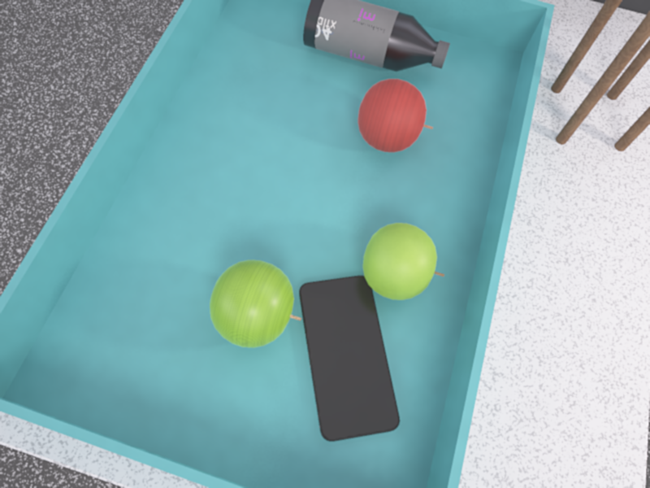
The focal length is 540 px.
| measured depth of the bottle at pixel (x=371, y=35) | 62.0 cm |
| the phone at pixel (x=348, y=359) distance from viewpoint | 51.0 cm |
| point (x=94, y=266) distance from viewpoint | 54.4 cm |
| camera depth of point (x=479, y=310) | 48.7 cm |
| point (x=143, y=43) behind point (x=70, y=213) (depth) | 117.2 cm |
| depth to point (x=125, y=378) | 50.0 cm |
